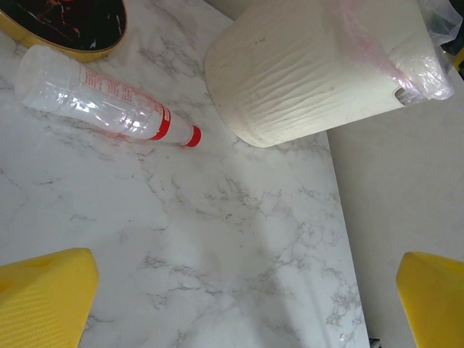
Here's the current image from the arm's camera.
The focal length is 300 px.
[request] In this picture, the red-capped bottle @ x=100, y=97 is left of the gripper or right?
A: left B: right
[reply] A
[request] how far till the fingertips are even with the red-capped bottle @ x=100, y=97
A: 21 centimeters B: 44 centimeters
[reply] A
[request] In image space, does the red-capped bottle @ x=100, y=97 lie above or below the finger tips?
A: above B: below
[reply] A
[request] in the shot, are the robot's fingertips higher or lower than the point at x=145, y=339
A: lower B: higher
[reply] B
